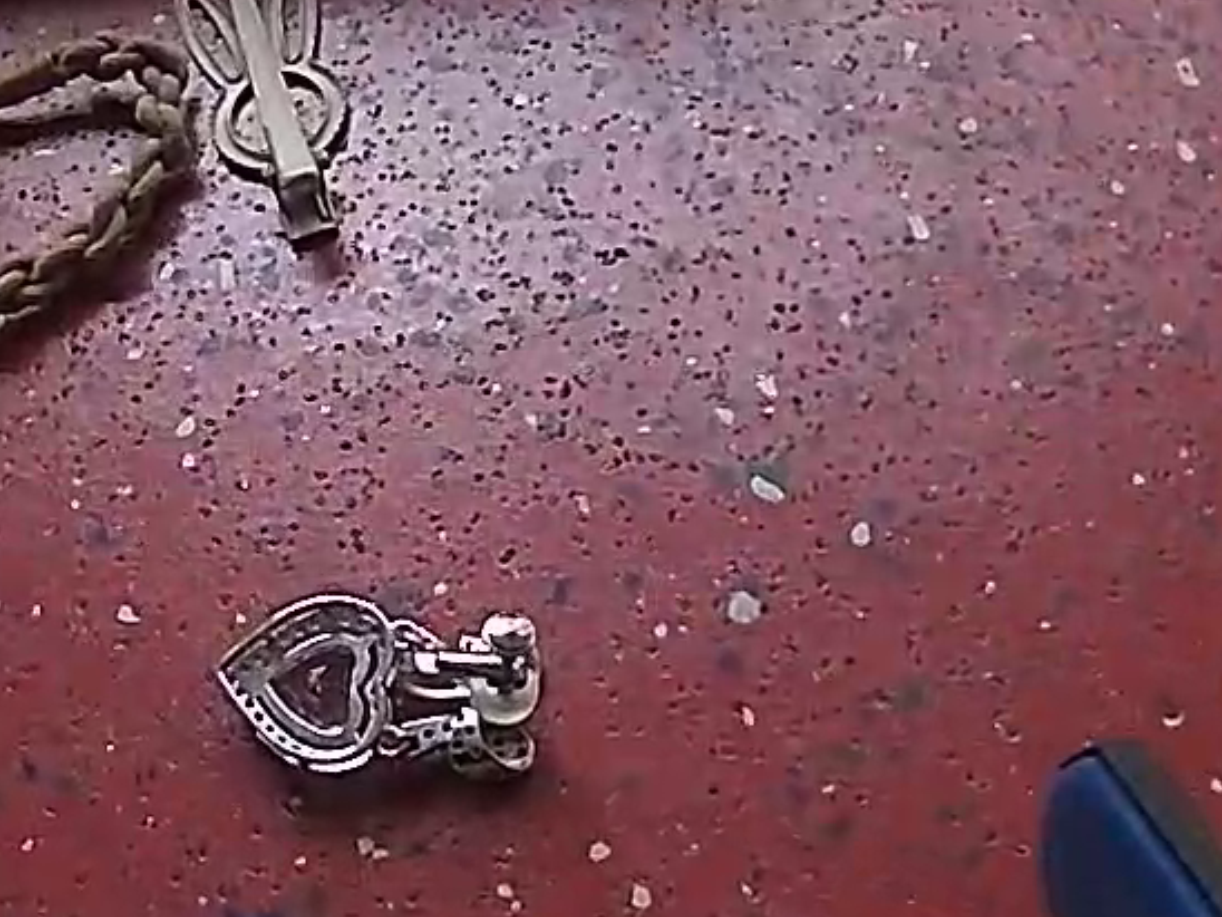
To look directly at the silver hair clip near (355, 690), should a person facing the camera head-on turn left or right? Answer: right
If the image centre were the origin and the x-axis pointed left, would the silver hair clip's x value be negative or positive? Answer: positive
